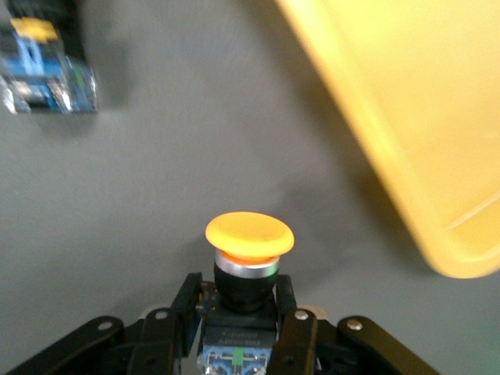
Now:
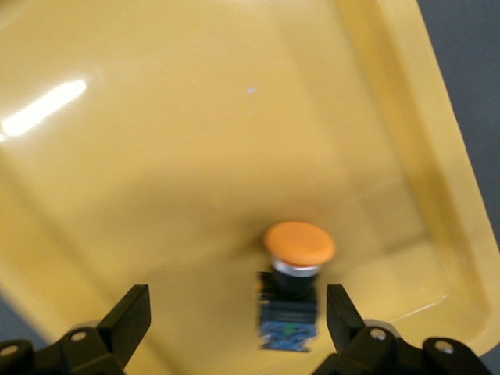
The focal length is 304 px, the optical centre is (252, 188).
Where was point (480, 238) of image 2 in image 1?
out of view
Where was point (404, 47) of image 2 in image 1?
out of view
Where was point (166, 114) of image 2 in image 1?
out of view
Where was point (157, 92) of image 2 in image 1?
out of view
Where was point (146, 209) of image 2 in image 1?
out of view
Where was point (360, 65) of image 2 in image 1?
out of view
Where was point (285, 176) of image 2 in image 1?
out of view
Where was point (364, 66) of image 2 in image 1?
out of view
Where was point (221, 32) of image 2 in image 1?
out of view
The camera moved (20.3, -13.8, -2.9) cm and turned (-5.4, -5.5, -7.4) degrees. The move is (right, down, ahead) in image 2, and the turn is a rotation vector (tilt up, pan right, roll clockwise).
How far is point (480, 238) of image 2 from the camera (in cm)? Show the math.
In image 1: out of view, so can't triangulate
Depth ~ 16.7 cm
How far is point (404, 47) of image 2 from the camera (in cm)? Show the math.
In image 1: out of view, so can't triangulate
Depth ~ 13.5 cm
